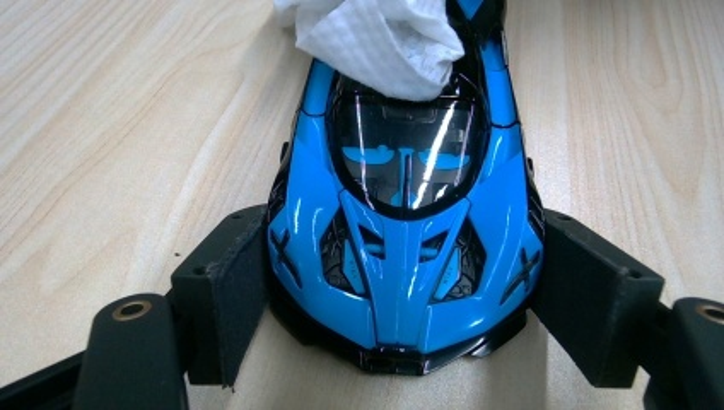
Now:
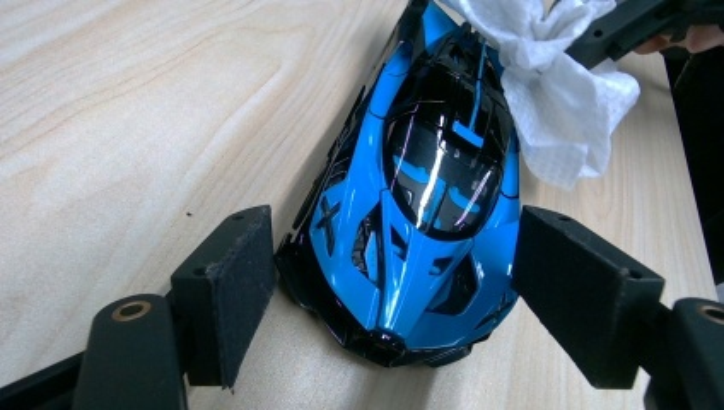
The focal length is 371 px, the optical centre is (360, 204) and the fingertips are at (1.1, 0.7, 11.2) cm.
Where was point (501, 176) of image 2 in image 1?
[487, 109]
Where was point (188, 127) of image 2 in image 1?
[164, 169]
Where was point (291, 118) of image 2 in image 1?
[263, 126]
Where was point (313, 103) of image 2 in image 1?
[283, 102]
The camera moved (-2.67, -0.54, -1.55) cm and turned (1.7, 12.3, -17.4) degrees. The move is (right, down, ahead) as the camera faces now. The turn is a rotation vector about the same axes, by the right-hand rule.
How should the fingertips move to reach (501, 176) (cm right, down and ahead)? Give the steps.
Same point in image 1: (487, 109)
Lens distortion: small
With the camera's turn undone = (487, 109) rotated by (-1.7, -12.3, 17.4) degrees = (423, 153)
Parallax in x = 423 - 501 = -78 px
Pixels from centre = 423 - 360 = 63 px
Depth = (focal length · move right - pixels from centre · move ahead) / parallax = (371 · (-2.67) - 63 · (-1.55)) / (-78) = (-990.57 - (-97.65)) / (-78) = -892.92 / (-78) = 11.4 cm
Right of the camera = (x - centre x) · depth / focal length = (501 - 360) · 11.4 / 371 = 4.3 cm
Down from the camera = (y - centre y) · depth / focal length = (176 - 204) · 11.4 / 371 = -0.9 cm
From the fingertips = (right, down, depth) - fingertips = (4.3, -0.9, 11.4) - (1.1, 0.7, 11.2) = (3.2, -1.6, 0.2) cm
Between the fingers? maybe
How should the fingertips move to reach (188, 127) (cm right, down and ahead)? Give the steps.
Same point in image 1: (164, 169)
Lens distortion: small
With the camera's turn undone = (164, 169) rotated by (-1.7, -12.3, 17.4) degrees = (72, 97)
Parallax in x = 72 - 188 = -116 px
Pixels from centre = 72 - 360 = -288 px
Depth = (focal length · move right - pixels from centre · move ahead) / parallax = (371 · (-2.67) - (-288) · (-1.55)) / (-116) = (-990.57 - 446.4) / (-116) = -1436.97 / (-116) = 12.4 cm
Right of the camera = (x - centre x) · depth / focal length = (188 - 360) · 12.4 / 371 = -5.7 cm
Down from the camera = (y - centre y) · depth / focal length = (127 - 204) · 12.4 / 371 = -2.6 cm
From the fingertips = (right, down, depth) - fingertips = (-5.7, -2.6, 12.4) - (1.1, 0.7, 11.2) = (-6.8, -3.3, 1.2) cm
Between the fingers? no
